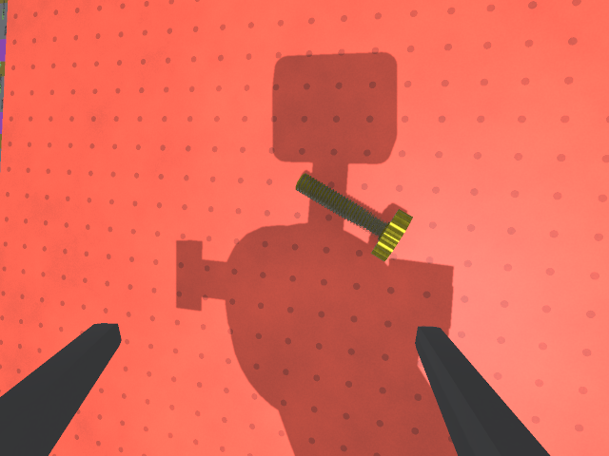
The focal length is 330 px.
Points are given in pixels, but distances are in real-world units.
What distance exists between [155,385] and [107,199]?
0.380 feet

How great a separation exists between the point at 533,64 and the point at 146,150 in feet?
0.67

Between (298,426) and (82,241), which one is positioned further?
(82,241)

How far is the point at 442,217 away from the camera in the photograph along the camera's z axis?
0.16 m

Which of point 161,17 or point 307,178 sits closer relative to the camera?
point 307,178

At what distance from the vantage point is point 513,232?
149mm

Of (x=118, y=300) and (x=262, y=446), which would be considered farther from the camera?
(x=118, y=300)

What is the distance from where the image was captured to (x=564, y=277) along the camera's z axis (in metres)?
0.14

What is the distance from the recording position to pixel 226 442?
0.18 metres

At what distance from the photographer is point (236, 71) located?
0.18 m

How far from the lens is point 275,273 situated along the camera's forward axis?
0.578ft

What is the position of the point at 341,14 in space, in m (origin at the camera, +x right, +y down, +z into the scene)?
(0.018, -0.108, 0.166)

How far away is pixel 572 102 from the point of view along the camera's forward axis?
5.63 inches

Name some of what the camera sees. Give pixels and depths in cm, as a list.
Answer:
- bolt (357,215): 15.0 cm

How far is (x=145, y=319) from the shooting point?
196 millimetres

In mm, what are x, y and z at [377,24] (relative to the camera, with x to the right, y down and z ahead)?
(36, -100, 162)

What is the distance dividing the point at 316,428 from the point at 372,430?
2.9 centimetres

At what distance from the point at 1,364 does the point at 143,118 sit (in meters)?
0.20
